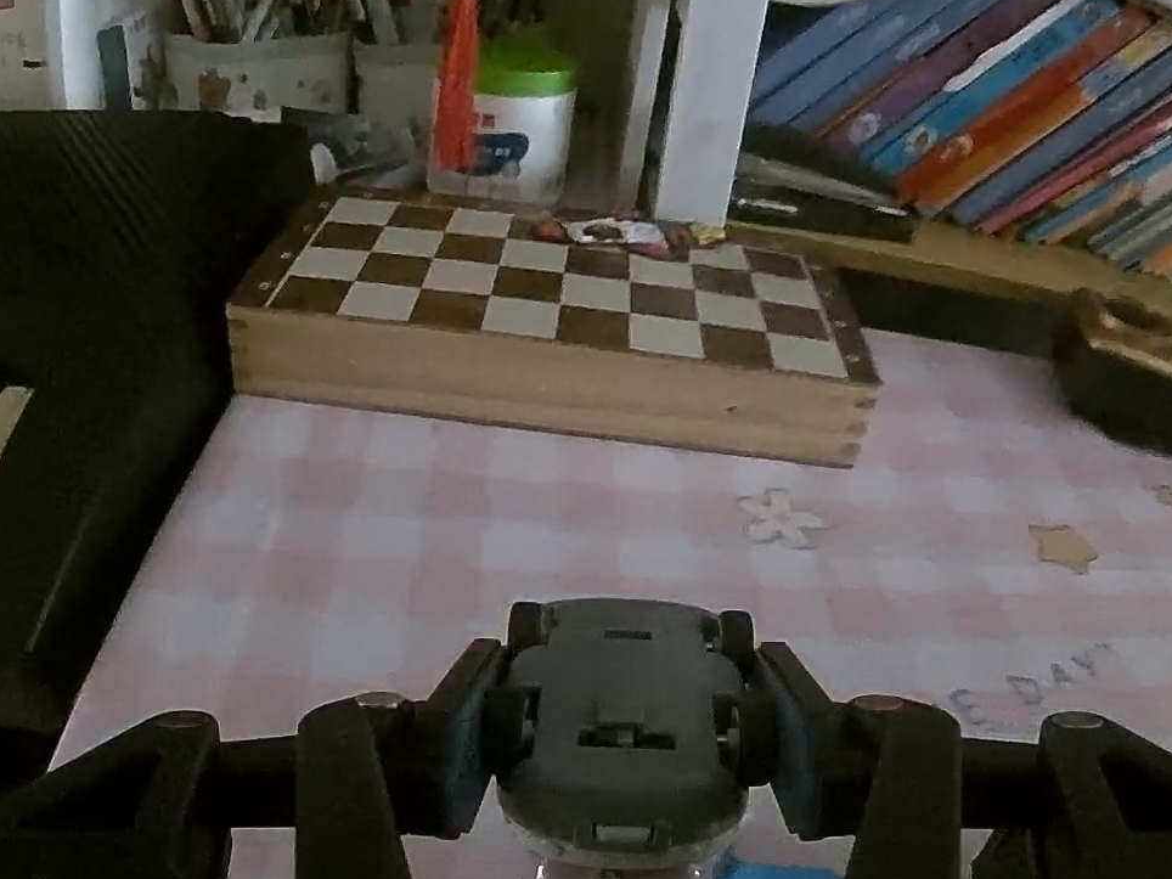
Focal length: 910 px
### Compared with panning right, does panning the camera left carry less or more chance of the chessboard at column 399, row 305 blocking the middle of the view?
more

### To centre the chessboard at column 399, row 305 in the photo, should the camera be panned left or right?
left

